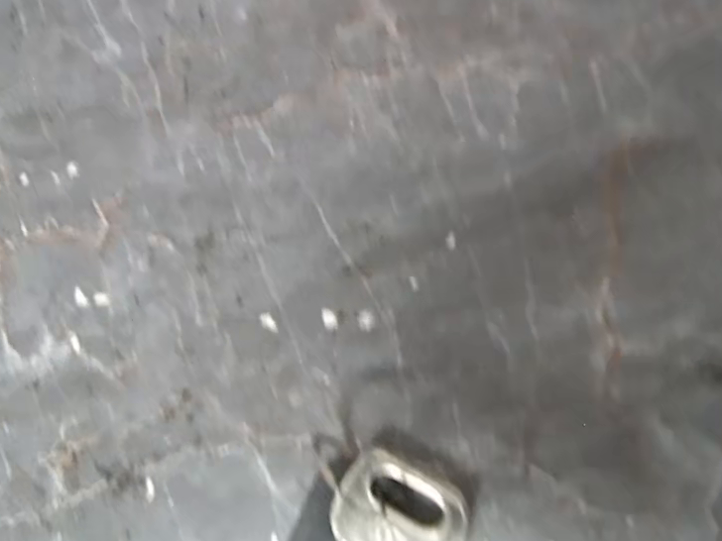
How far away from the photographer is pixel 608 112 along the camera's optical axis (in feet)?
0.382

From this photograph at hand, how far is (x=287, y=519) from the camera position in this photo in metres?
0.139

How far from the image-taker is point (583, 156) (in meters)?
0.118

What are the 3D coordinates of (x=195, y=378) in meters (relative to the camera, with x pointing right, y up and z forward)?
(-0.036, -0.021, 0.144)

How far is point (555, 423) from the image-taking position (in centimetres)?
12.1

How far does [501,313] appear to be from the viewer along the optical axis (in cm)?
12.4

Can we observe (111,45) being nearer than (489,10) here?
No

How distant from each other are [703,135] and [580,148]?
0.065 ft

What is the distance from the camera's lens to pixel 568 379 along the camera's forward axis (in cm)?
12.0

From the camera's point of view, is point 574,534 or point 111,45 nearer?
point 574,534

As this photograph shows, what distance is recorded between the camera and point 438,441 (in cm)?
12.8

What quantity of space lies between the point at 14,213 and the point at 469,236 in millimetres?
108

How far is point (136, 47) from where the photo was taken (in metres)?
0.146

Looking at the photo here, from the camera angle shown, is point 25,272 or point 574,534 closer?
point 574,534

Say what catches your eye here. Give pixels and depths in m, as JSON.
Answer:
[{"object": "keys", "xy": [372, 536], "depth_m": 0.132}]

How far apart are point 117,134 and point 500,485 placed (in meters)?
0.107

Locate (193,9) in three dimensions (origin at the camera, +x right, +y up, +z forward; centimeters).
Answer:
(-3.6, 5.3, 14.1)
